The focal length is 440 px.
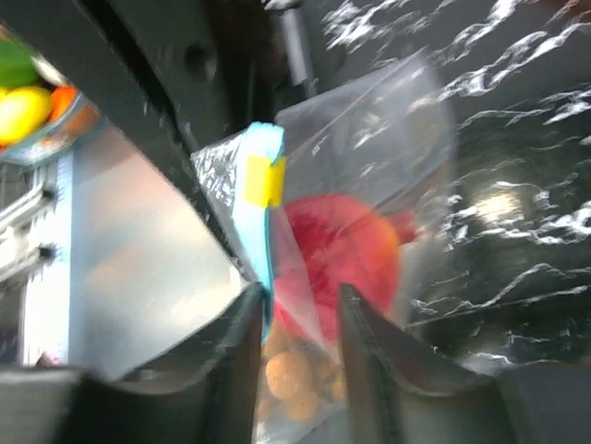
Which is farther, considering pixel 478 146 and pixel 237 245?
pixel 478 146

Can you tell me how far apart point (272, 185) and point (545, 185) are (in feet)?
1.00

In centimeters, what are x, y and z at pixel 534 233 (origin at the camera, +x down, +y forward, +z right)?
(0.9, 34.9, 19.6)

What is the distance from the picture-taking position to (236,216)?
0.459 feet

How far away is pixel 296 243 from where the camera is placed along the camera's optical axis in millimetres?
155

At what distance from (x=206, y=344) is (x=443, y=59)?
421mm

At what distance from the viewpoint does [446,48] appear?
0.43 m

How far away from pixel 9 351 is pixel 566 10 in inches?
36.22

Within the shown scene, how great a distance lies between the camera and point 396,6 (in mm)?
473

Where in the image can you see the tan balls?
(296, 379)

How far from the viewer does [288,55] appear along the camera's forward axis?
53.5cm

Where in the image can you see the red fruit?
[339,247]

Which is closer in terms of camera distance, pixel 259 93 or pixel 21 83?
pixel 259 93

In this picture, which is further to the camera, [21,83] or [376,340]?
[21,83]

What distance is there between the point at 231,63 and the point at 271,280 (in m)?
0.07

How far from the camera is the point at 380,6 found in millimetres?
485

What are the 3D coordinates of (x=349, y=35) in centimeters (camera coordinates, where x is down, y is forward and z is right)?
(-21.3, 50.0, 6.2)

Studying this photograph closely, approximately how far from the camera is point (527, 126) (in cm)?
37.1

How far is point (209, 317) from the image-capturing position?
511 mm
